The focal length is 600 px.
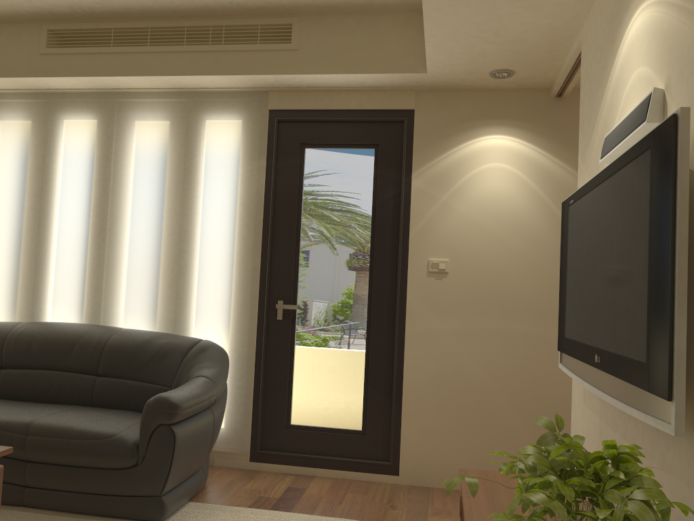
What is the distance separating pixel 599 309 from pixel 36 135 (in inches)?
162

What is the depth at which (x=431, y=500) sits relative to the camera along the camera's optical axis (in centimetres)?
362

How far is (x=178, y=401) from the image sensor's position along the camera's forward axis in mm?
3108

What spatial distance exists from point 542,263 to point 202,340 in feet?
7.40

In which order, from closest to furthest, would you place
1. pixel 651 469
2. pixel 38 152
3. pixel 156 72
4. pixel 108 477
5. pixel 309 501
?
pixel 651 469
pixel 108 477
pixel 309 501
pixel 156 72
pixel 38 152

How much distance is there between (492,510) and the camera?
2076 millimetres

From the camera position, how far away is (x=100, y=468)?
3.13 metres

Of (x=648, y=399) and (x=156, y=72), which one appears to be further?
(x=156, y=72)

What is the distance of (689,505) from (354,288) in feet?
8.91

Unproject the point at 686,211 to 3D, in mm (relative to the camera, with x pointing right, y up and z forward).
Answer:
(785, 112, 1388)

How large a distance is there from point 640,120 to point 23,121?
425 cm

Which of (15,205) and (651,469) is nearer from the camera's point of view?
(651,469)

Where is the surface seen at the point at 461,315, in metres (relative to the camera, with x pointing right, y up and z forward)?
(0.74, -0.36, 3.90)

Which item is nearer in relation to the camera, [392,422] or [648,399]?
[648,399]

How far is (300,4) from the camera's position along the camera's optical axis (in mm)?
3754

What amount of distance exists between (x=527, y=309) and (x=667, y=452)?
7.18 feet

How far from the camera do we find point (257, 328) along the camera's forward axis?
13.5ft

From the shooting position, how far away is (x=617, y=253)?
1.84m

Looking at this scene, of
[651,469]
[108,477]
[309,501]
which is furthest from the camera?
[309,501]

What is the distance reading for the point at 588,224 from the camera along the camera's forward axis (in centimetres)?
222

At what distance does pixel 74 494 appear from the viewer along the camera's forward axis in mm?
3131

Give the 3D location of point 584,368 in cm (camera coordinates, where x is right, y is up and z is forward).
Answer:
(89, -40, 226)

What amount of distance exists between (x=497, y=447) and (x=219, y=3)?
130 inches
